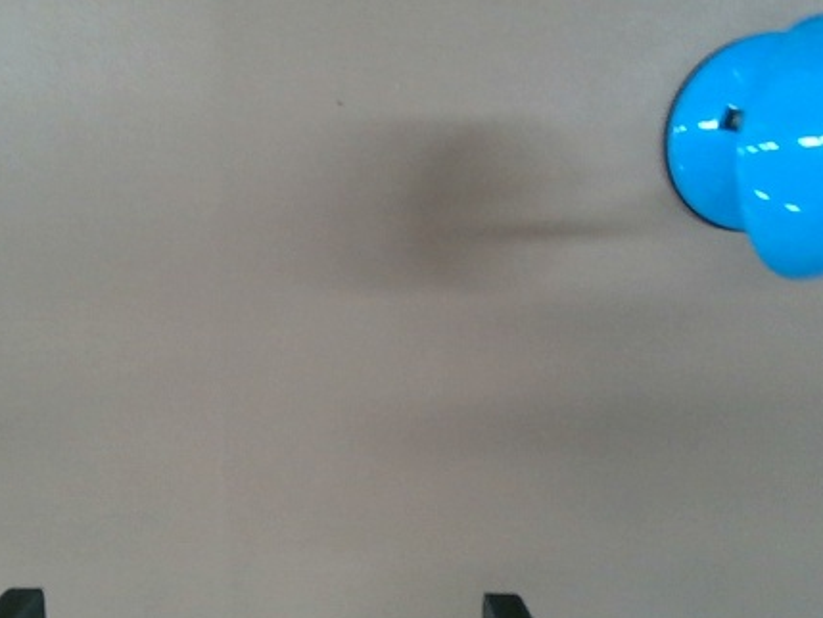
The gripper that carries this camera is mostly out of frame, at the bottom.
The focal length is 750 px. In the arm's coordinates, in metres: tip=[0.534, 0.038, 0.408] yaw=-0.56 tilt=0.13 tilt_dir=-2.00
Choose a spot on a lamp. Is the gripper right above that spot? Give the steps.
Lamp: pixel (799, 125)
Going straight down, the gripper lands at: (289, 287)
Offset right in the picture ~ 0.220 m
Offset up in the picture ~ 0.108 m
Picture right, in the arm's axes = (cos(yaw), sin(yaw)) = (cos(-0.56), sin(-0.56)) = (0.847, -0.531)
Picture up, in the arm's axes = (-sin(yaw), cos(yaw)) = (0.531, 0.847)
Move = offset right * picture right + offset up * picture up = 0.220 * (0.847, -0.531) + 0.108 * (0.531, 0.847) = (0.244, -0.025) m
Goal = tip + move = (0.534, 0.038) + (0.244, -0.025) = (0.778, 0.013) m
Distance to move = sqrt(0.244**2 + (-0.025)**2) = 0.245 m
Lined up (within 0.02 m)? 0.245 >= 0.02, so no
